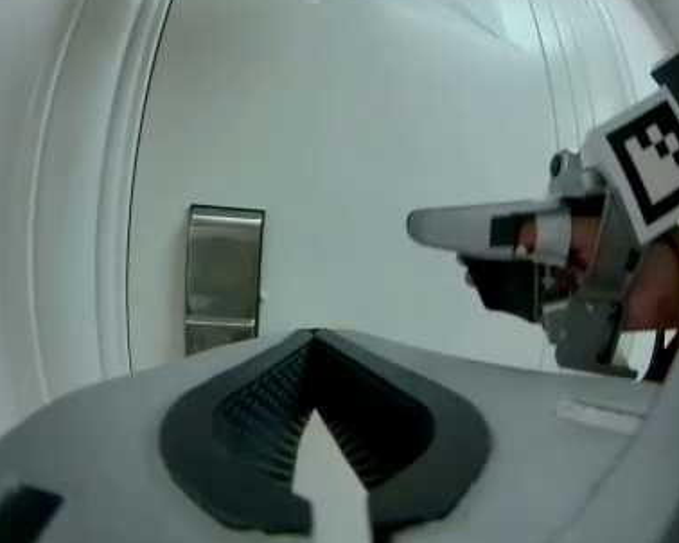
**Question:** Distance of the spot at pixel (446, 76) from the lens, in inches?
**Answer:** I'd estimate 10.2 in.

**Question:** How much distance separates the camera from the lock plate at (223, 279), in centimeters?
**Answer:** The lock plate at (223, 279) sits about 22.7 cm away.

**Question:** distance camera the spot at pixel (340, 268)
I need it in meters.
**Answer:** 0.264 m, roughly.

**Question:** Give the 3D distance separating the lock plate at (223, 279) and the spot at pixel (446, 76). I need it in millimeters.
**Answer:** The distance is about 330 mm.

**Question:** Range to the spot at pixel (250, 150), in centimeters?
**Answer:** Estimated at 21.4 cm.

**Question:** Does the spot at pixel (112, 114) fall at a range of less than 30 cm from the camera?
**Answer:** Yep.

